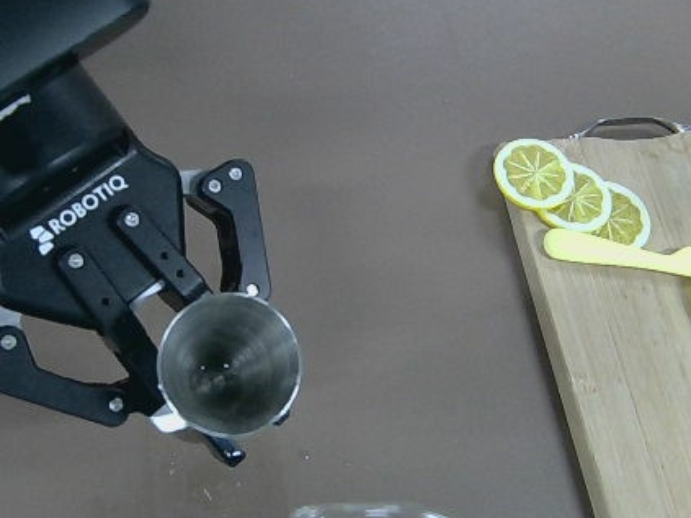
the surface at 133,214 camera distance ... 26.4 cm
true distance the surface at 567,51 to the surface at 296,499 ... 42.6 cm
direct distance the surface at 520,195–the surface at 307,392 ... 20.8 cm
